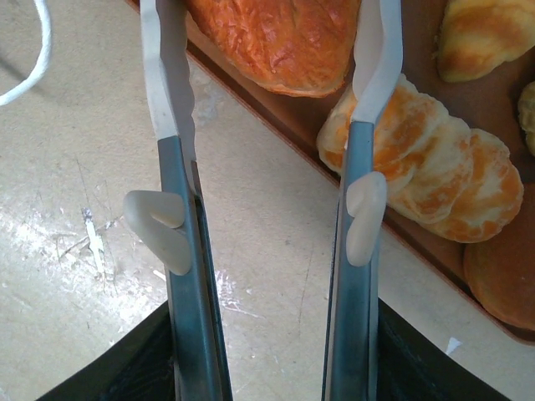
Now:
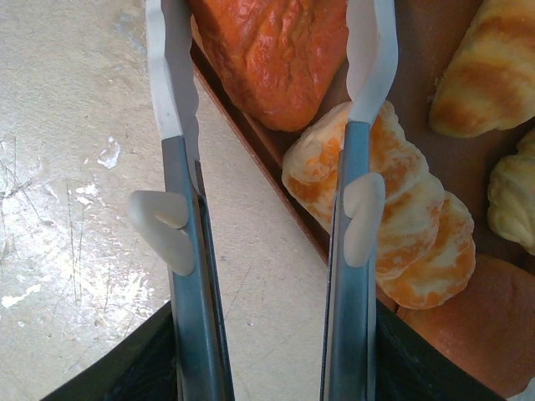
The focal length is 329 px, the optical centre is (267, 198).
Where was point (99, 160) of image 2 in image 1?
hidden
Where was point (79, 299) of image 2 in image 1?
hidden
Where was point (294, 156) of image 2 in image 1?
[324, 132]
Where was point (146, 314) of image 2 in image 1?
[234, 305]
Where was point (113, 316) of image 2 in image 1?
hidden
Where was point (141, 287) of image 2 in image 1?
[225, 282]
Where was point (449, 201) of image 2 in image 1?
[478, 136]
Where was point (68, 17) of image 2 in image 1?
[124, 78]
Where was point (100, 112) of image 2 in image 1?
hidden
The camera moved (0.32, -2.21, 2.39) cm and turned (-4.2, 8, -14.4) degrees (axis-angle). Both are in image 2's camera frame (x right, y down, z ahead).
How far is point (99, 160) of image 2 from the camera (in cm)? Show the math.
In image 1: hidden, so can't triangulate
Depth ≈ 15.7 cm
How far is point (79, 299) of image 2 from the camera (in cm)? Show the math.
In image 1: hidden, so can't triangulate
Depth ≈ 16.7 cm
